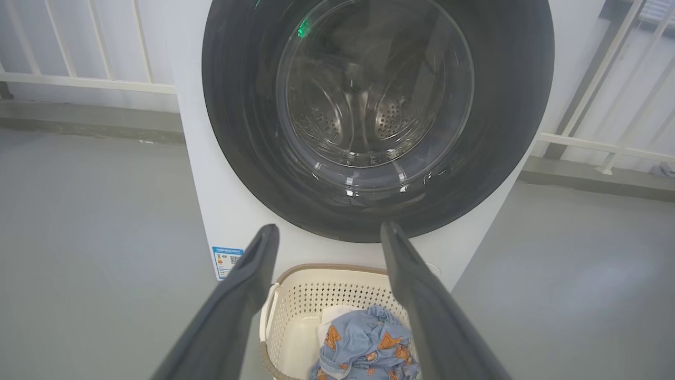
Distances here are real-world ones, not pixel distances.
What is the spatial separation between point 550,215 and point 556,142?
0.491 metres

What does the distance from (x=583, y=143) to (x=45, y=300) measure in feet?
6.948

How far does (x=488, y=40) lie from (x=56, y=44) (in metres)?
1.521

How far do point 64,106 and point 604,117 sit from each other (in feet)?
8.689

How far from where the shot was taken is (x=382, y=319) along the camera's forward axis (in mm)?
549

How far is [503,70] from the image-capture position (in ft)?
1.116

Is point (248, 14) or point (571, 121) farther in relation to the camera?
point (571, 121)

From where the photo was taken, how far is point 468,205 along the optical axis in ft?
1.425

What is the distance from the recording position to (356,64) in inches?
15.83

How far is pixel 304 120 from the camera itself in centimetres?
43.6

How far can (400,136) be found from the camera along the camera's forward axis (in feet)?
1.532

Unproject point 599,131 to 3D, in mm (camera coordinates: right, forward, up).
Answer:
(1372, 1295, 287)

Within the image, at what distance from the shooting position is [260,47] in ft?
1.130

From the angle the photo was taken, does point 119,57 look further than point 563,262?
Yes

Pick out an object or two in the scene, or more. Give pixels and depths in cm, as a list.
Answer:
- door (369,105): 44.4 cm

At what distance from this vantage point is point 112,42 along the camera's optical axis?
100.2 centimetres

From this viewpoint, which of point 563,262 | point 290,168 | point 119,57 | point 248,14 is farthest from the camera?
point 119,57

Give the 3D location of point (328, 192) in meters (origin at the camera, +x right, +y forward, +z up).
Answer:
(-0.011, 0.450, -0.012)
